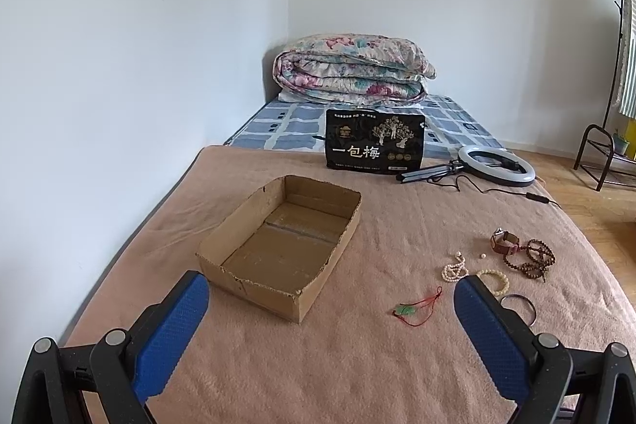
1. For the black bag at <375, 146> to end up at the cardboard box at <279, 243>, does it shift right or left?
left
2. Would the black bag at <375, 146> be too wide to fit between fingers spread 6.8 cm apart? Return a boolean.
true
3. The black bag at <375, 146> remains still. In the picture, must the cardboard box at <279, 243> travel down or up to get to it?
up
